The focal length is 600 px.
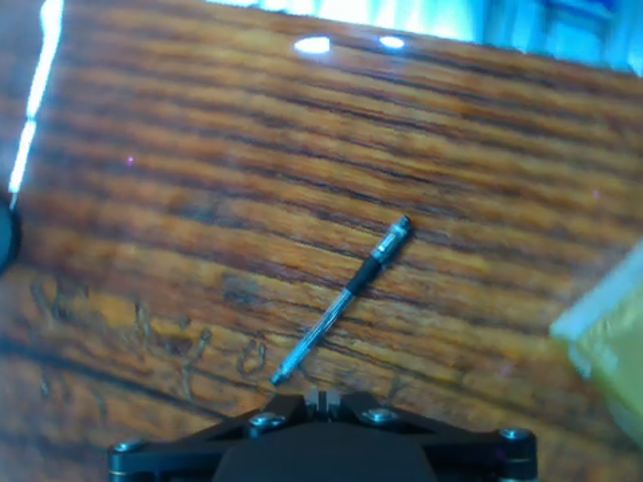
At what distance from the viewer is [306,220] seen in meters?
0.426

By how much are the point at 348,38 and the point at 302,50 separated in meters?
0.034

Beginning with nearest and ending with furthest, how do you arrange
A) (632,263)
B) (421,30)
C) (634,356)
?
(634,356), (632,263), (421,30)

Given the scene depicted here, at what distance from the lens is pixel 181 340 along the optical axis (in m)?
0.431

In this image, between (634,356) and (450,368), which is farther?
(450,368)

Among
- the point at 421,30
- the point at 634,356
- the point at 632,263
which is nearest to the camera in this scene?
the point at 634,356

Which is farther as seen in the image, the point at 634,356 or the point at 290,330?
the point at 290,330

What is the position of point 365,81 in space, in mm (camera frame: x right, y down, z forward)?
(31, -112, 423)

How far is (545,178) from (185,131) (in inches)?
10.00

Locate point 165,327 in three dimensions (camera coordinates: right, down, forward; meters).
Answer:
(-0.110, 0.061, 0.432)

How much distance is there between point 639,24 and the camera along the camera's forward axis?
1.355ft

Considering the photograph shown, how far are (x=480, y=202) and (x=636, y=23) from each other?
16.3 centimetres

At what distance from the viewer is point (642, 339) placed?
1.168 ft

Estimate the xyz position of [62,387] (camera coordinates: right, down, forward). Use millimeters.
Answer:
(-184, 104, 436)

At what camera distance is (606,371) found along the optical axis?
361 millimetres

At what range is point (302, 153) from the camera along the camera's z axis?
42.6 centimetres

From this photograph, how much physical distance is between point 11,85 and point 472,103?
32.7 cm

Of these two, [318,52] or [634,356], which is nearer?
[634,356]

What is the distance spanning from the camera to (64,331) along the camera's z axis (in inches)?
17.15

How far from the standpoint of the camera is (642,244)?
408 millimetres

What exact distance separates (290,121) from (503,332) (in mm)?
210

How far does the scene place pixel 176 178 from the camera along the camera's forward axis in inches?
16.97

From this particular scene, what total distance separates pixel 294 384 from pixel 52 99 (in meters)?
0.265
